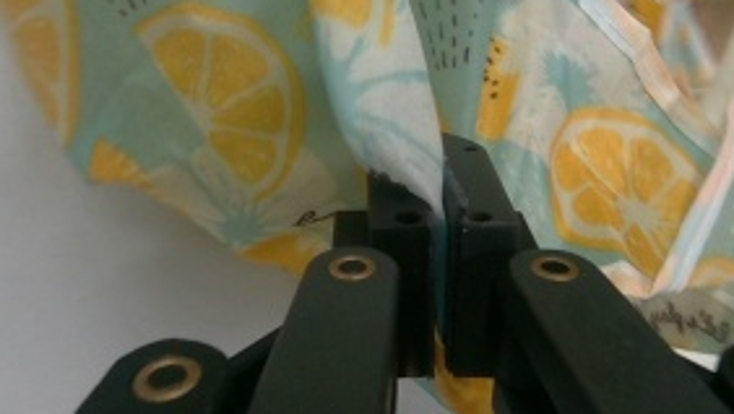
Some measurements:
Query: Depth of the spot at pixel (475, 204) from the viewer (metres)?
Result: 0.087
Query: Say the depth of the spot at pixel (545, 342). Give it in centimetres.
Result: 6.3
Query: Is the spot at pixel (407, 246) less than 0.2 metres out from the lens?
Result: Yes
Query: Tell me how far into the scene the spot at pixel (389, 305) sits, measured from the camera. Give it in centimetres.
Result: 6.9
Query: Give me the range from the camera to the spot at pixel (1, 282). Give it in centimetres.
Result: 16.4
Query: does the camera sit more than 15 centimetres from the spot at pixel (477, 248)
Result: No
